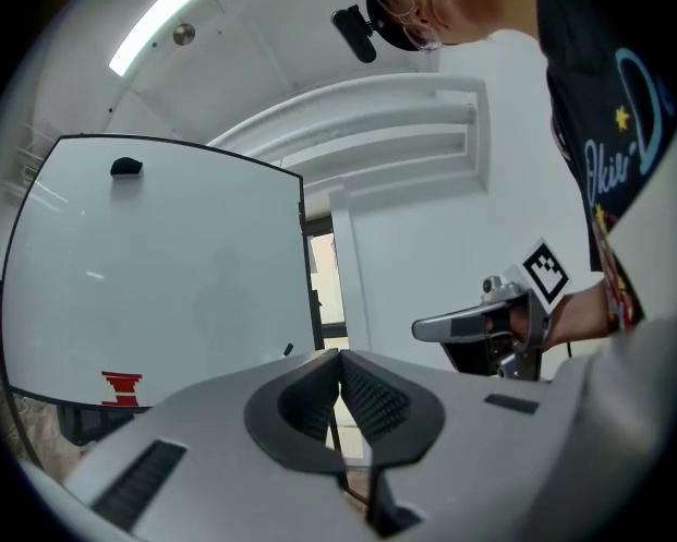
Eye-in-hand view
- the point at (389, 146) distance from viewpoint (metres): 0.953
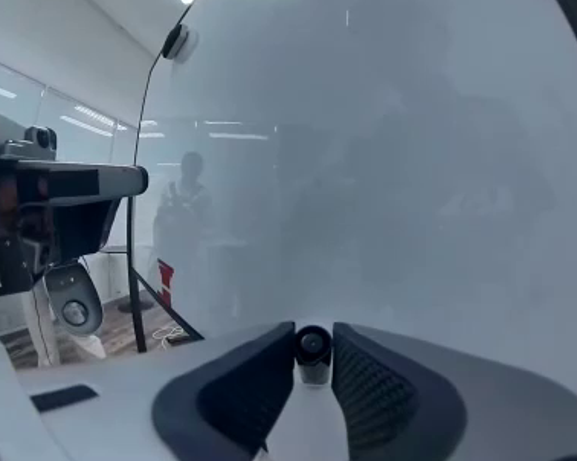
- the point at (496, 122) distance from viewpoint (metres): 0.087
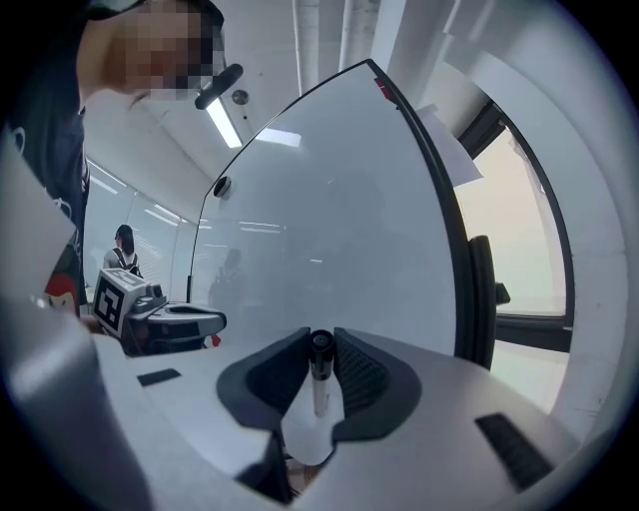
- the point at (251, 157) distance from viewpoint (metres): 0.490
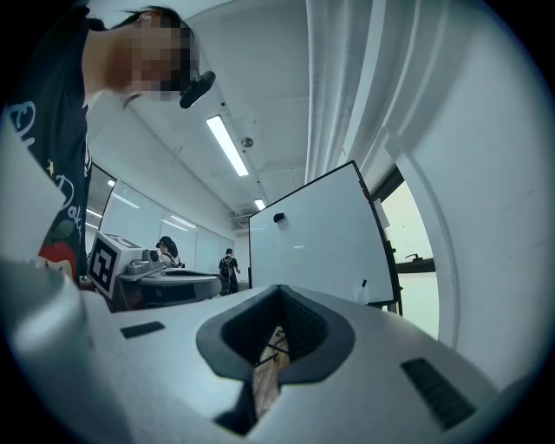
- the small dark stick seen at (364, 284) distance from viewpoint (metres): 0.595
